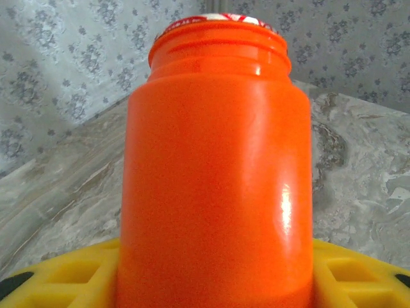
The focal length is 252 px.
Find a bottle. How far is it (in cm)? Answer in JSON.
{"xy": [218, 159], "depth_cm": 5.2}
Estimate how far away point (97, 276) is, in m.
0.06
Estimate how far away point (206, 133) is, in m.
0.05
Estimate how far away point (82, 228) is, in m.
0.32
